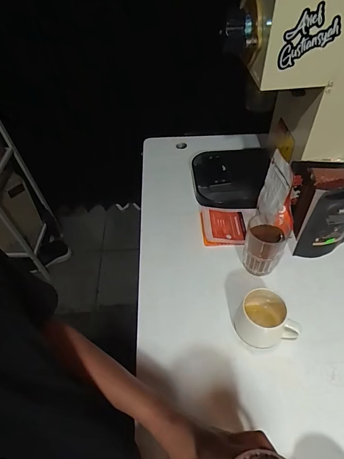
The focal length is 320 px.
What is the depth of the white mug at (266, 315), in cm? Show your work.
Edges: (233, 326), (298, 326)
True span ≈ 11.8 cm
Apparent span = 298 − 233 = 65 px
Distance = focal length × true span ÷ apparent span = 320 × 11.8 ÷ 65 = 58.1 cm
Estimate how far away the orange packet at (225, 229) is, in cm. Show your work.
Edges: (201, 227), (245, 227)
True span ≈ 10.5 cm
Apparent span = 245 − 201 = 44 px
Distance = focal length × true span ÷ apparent span = 320 × 10.5 ÷ 44 = 76.4 cm
